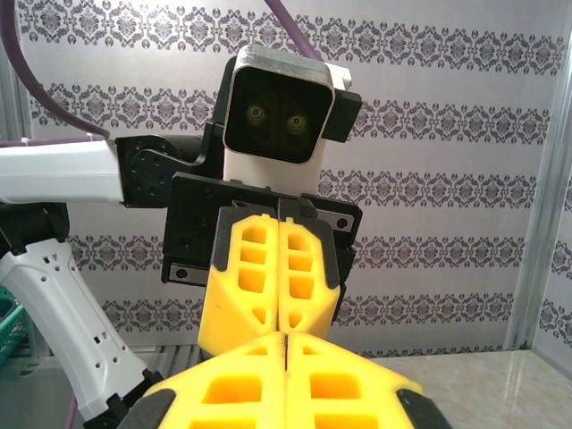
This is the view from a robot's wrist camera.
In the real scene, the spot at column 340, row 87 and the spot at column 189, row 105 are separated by fifty-two centimetres, point to point.
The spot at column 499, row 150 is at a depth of seventy-two centimetres.
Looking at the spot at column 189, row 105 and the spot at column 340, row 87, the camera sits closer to the spot at column 340, row 87.
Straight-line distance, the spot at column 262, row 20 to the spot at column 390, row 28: twenty-three centimetres.
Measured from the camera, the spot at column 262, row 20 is sixty-one centimetres away.
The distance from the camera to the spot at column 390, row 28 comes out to sixty-four centimetres.
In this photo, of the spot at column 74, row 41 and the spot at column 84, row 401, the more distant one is the spot at column 74, row 41.
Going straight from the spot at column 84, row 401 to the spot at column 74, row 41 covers fifty-five centimetres.
